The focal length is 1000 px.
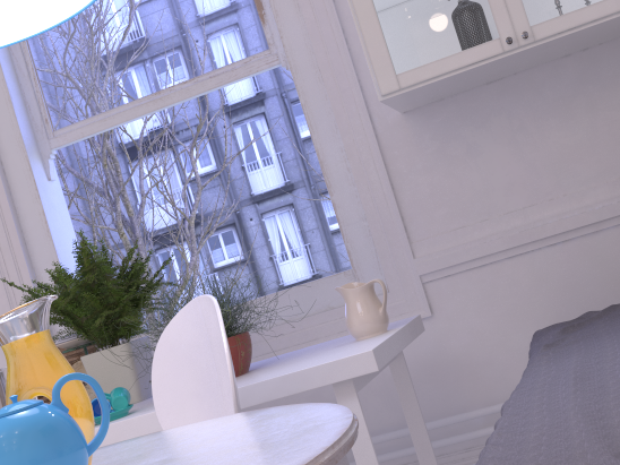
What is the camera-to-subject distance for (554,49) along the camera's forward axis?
9.51ft

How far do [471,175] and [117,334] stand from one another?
1.20 metres

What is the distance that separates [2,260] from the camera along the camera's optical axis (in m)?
3.59

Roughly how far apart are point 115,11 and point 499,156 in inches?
58.6

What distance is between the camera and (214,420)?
167 centimetres

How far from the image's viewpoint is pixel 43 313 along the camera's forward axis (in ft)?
4.70

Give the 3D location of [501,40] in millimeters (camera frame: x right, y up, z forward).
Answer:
(523, 525, 2754)

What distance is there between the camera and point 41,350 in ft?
4.66

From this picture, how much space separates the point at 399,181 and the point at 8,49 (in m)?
1.58

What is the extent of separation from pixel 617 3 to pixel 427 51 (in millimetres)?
513

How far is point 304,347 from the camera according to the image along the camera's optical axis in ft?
9.95

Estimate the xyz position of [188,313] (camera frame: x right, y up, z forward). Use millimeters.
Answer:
(-257, -172, 2114)

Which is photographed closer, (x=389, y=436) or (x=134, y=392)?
(x=134, y=392)

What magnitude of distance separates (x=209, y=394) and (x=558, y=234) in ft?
4.72

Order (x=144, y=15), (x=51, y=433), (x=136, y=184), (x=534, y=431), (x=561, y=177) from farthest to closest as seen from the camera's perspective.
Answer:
(x=136, y=184) > (x=144, y=15) > (x=561, y=177) > (x=534, y=431) > (x=51, y=433)

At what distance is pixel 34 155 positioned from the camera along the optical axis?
3.65 m

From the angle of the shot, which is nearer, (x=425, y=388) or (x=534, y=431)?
(x=534, y=431)

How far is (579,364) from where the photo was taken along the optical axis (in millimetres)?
2011

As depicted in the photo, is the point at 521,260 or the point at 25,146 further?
the point at 25,146

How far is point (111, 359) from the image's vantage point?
286 centimetres

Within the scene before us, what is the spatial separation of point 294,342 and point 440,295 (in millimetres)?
510

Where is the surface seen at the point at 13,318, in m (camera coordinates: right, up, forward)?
(-0.42, -0.12, 1.40)

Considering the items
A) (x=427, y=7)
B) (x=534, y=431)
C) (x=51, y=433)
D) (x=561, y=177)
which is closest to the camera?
(x=51, y=433)
